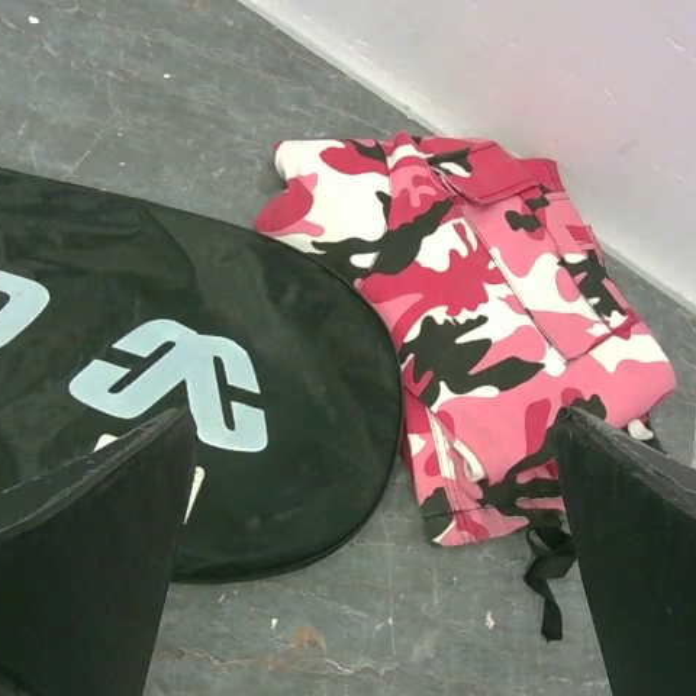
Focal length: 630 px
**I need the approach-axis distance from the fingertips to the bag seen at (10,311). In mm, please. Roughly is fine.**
152

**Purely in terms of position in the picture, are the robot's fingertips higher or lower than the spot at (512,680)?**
higher

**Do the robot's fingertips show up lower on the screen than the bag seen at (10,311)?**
yes

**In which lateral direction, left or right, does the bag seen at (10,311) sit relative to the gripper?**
left

